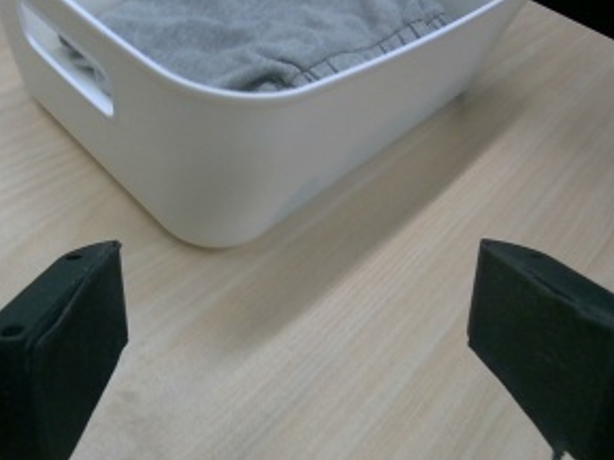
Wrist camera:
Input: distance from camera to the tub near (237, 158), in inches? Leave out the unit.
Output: 6.4
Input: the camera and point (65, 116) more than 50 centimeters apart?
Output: no
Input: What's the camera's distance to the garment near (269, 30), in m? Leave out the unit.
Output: 0.293
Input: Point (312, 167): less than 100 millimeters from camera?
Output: no
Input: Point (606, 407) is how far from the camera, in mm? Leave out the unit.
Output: 69
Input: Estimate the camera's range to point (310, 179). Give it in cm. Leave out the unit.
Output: 21.5
